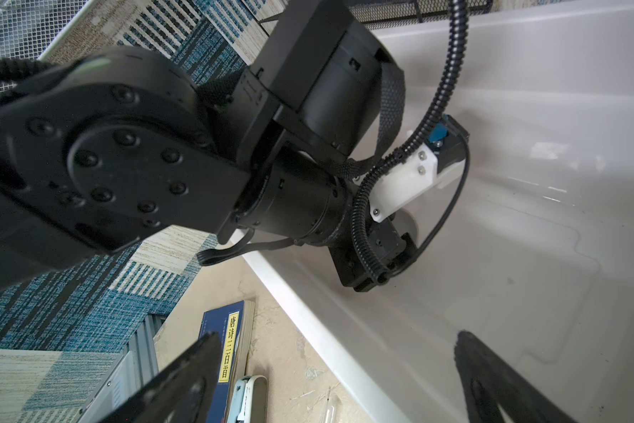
tcp to the white bin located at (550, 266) along the approach axis, how far
I need it in inches. Number only.

4.6

Sideways move to line up with the white bin, please. I need it in inches.

right 7.9

